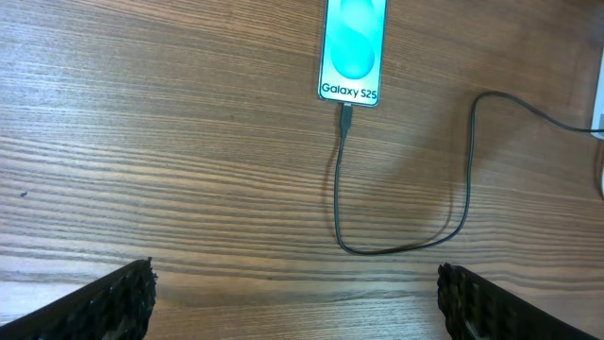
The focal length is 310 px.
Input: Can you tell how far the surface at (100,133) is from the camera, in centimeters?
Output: 27 cm
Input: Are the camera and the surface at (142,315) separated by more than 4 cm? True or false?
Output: True
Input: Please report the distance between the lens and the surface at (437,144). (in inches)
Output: 15 in
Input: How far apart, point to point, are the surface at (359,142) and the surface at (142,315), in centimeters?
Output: 29 cm
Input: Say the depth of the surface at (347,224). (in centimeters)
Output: 35 cm
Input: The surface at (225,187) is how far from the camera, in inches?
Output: 12 in
